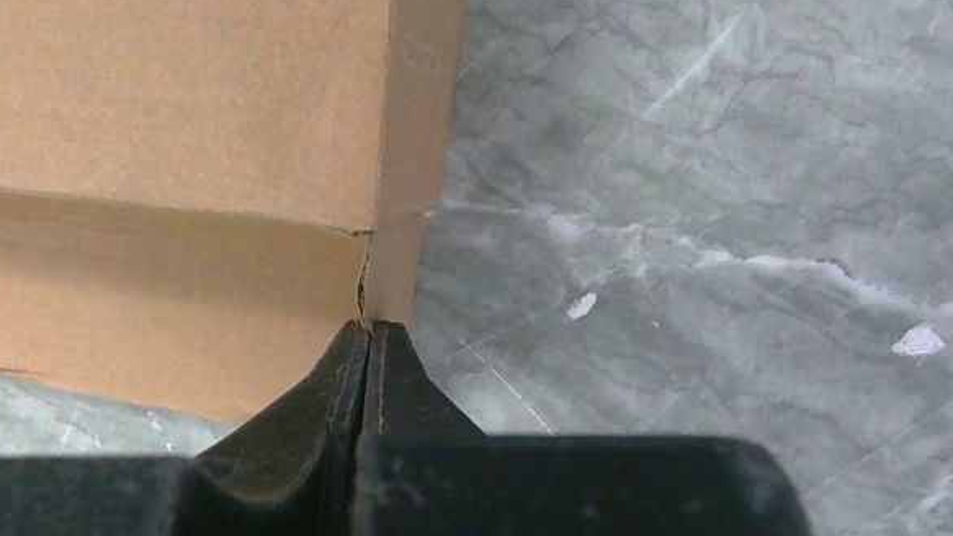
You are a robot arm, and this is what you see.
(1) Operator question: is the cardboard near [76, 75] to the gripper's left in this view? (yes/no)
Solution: yes
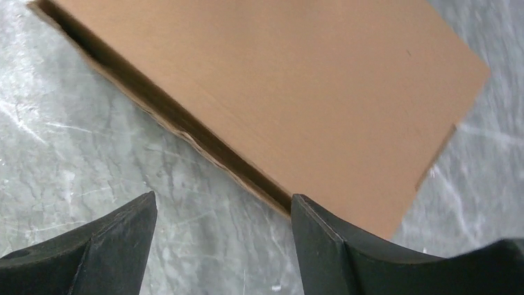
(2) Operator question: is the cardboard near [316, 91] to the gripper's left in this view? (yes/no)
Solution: no
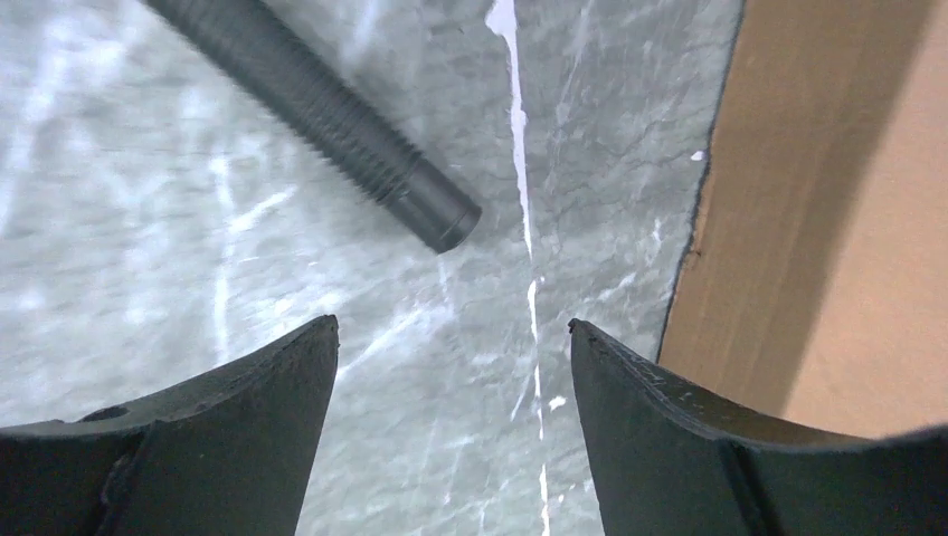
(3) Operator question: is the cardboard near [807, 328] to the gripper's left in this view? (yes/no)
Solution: no
